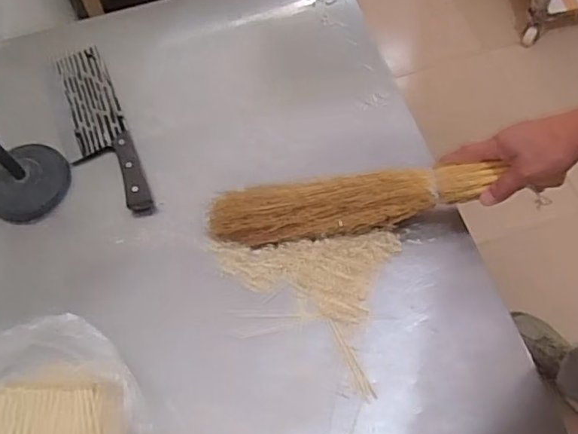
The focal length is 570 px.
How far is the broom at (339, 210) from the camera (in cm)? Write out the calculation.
Edge pixels: (208, 222), (490, 187)
Physical size across the line of sight ≈ 34.4 cm
Size in pixels = √((490 - 208)² + (222 - 187)²) = 284 px
Depth = focal length × physical size / size in pixels = 570 × 34.4 / 284 = 69.0 cm
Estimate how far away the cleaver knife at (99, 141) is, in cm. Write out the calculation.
Edge pixels: (75, 51), (134, 216)
Physical size across the line of sight ≈ 24.8 cm
Size in pixels = √((134 - 75)² + (216 - 51)²) = 175 px
Depth = focal length × physical size / size in pixels = 570 × 24.8 / 175 = 80.8 cm
